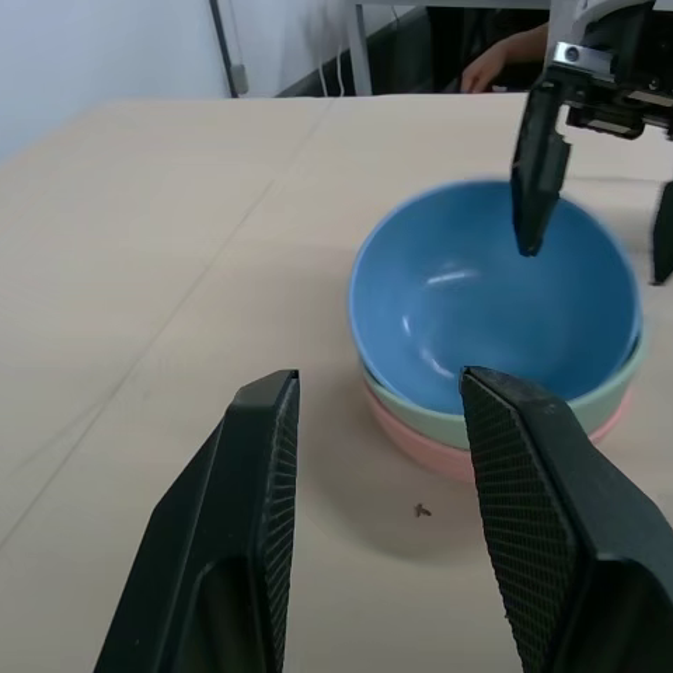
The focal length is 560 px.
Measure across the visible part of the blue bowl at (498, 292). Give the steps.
True span ~ 12.7 cm
Edge pixels: (350, 310), (634, 277)
Span in pixels = sqrt((634 - 350)**2 + (310 - 277)**2) = 286 px
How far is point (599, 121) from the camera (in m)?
0.261
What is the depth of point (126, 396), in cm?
35.5
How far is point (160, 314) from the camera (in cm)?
41.4
